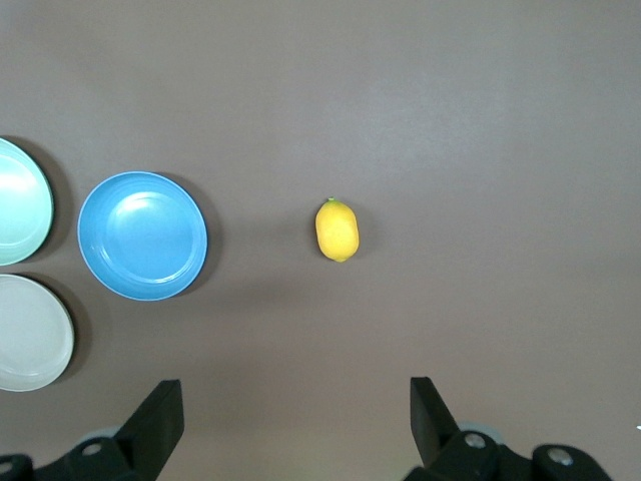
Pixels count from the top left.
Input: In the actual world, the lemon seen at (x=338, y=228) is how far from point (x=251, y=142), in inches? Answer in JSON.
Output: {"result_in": 7.3}
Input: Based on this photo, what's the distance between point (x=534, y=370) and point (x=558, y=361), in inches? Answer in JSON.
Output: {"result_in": 1.6}
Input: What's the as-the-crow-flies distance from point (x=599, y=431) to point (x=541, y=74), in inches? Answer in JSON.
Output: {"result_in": 22.6}
